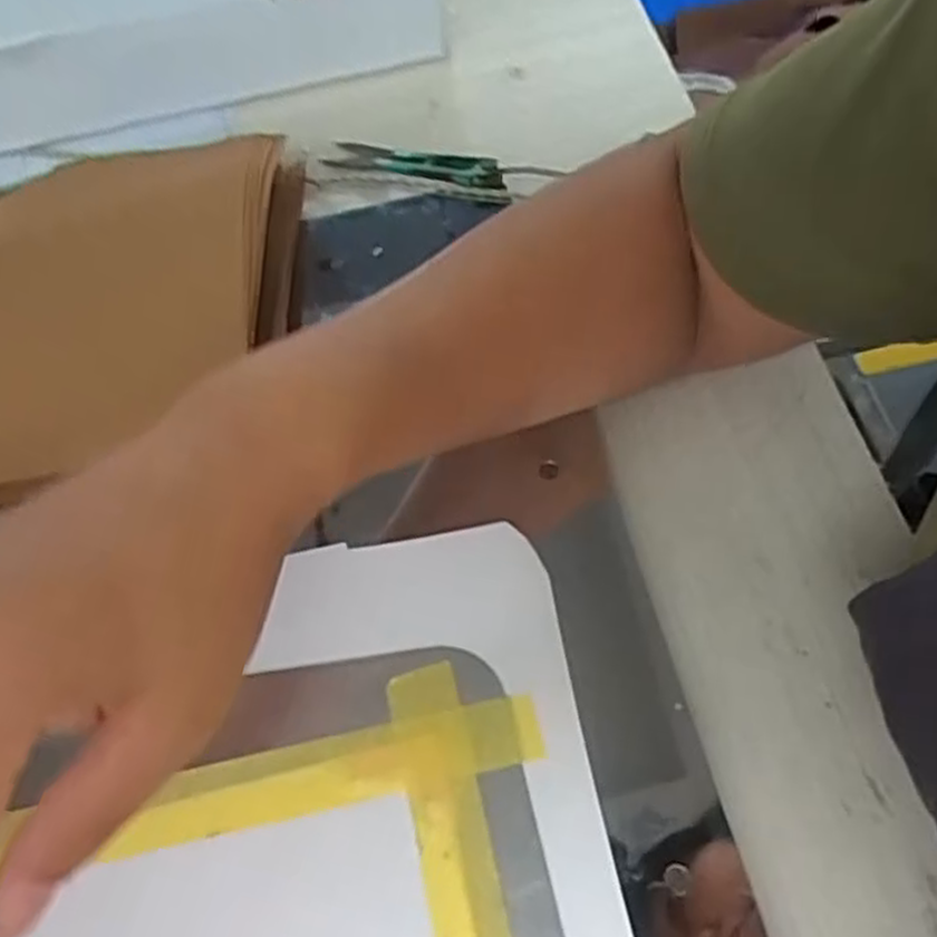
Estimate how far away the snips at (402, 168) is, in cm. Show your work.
Endpoints: (330, 157), (503, 176)
Real size ≈ 8.8 cm
Size in the image = √((503 - 330)² + (176 - 157)²) = 174 px
Focal length ≈ 860 px
Distance from the camera = focal length · real size / size in the image = 860 · 8.8 / 174 = 43.5 cm
